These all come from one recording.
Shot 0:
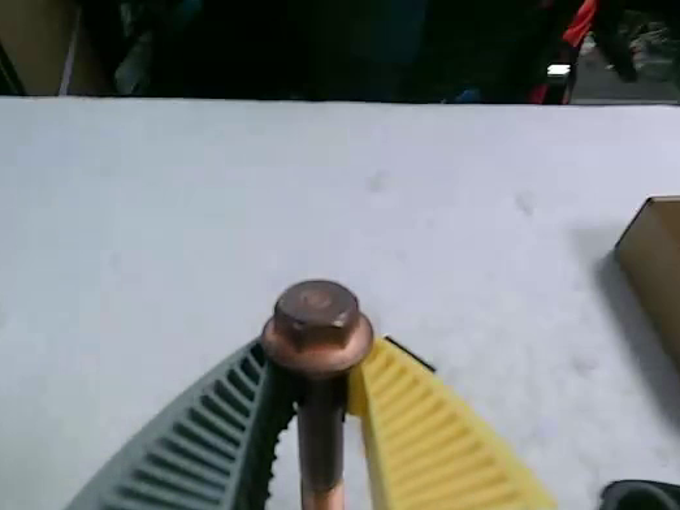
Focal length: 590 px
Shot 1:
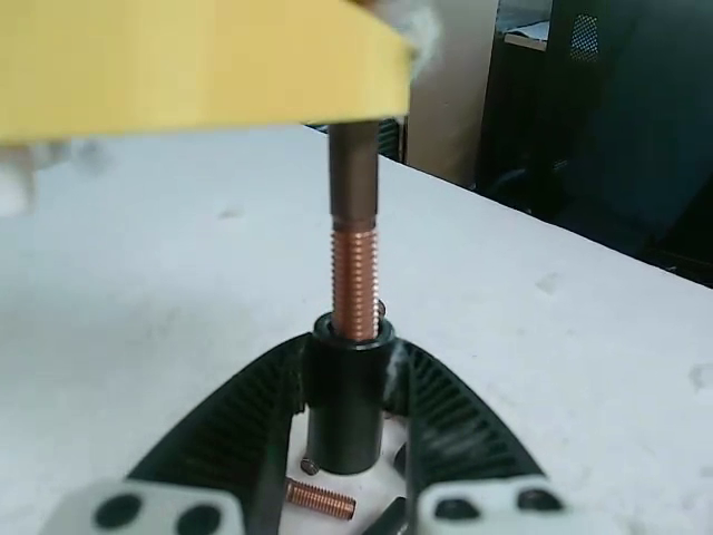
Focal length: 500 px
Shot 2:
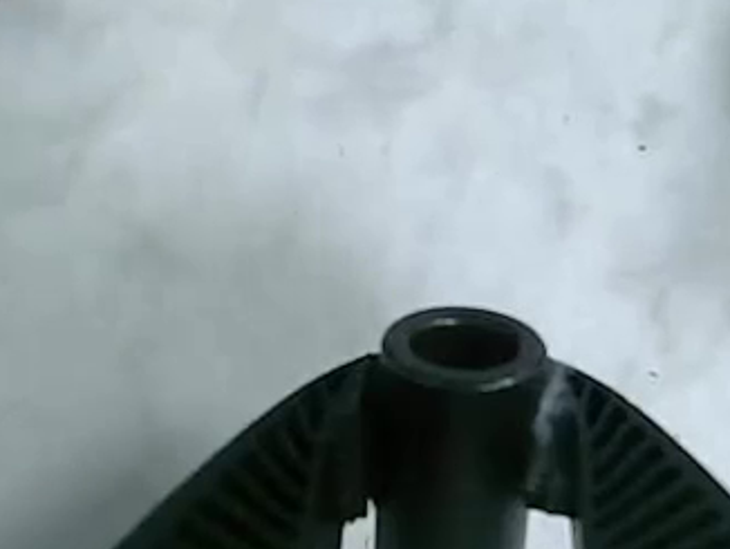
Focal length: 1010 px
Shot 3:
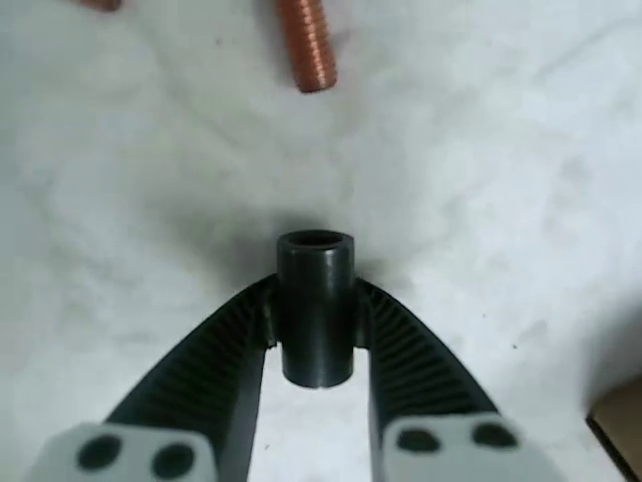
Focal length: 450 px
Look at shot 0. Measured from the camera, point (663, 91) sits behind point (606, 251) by 43.6 inches.
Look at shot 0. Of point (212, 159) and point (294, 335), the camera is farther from point (212, 159).
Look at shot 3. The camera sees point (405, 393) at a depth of 3.5 inches.
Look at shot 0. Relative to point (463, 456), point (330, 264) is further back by 10.5 inches.
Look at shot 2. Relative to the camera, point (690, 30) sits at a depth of 6.8 inches.
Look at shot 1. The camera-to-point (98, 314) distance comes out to 11.8 inches.
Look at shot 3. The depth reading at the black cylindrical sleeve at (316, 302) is 4.1 inches.
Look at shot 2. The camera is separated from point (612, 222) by 6.3 inches.
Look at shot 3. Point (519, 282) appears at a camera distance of 4.3 inches.
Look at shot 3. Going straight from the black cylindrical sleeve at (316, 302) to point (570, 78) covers 2.8 inches.
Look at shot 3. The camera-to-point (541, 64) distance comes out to 3.6 inches.
